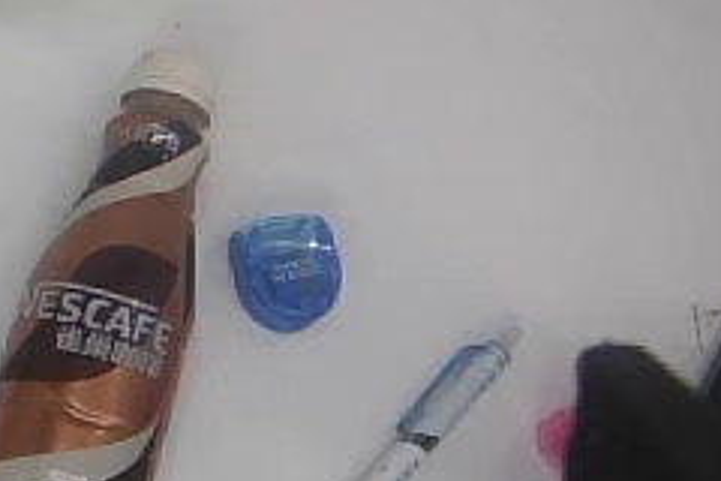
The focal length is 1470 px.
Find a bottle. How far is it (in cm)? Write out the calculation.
Pixel: (64, 458)
Edges: (35, 275), (189, 313)
Span in pixels = sqrt((189 - 35)**2 + (313 - 275)**2) = 159 px
True span ~ 5.1 cm
Depth = focal length * true span / span in pixels = 1470 * 5.1 / 159 = 47.2 cm
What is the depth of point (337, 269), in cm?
52.4
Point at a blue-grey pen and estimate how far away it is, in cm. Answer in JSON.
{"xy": [479, 362], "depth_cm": 53.5}
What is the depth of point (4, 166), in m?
0.53
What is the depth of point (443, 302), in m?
0.55
